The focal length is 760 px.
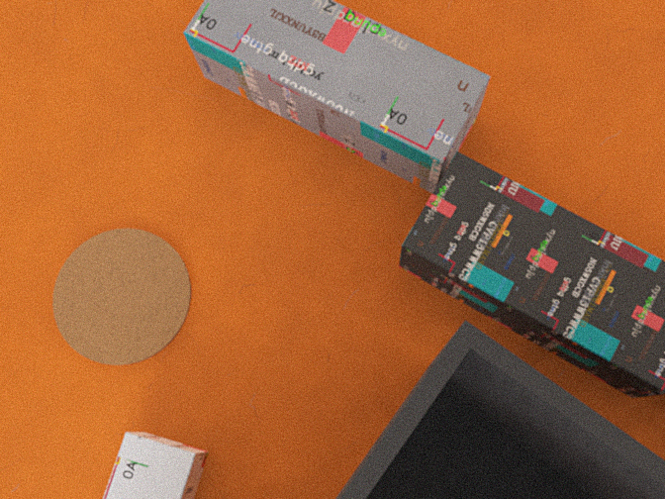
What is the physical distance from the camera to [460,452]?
0.521m

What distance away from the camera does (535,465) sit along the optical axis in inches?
20.30

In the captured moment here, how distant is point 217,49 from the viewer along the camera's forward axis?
52.9 cm

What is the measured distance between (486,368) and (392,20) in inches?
13.92

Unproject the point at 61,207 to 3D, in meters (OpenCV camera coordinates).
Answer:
(-0.206, -0.032, 0.582)

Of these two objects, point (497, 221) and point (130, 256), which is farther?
point (130, 256)

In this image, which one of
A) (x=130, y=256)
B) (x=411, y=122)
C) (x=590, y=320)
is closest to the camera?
(x=590, y=320)

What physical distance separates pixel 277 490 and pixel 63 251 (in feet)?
0.779

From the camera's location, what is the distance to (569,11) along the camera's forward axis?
0.597 m

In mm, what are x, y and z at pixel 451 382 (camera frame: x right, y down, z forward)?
(75, 84, 474)

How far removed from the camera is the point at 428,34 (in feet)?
1.966

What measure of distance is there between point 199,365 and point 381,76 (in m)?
0.242

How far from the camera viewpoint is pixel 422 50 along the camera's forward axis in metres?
0.519

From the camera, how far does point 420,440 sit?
1.720ft

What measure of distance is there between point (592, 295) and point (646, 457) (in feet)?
0.596

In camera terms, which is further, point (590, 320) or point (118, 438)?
point (118, 438)

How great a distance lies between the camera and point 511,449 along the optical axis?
0.519 meters
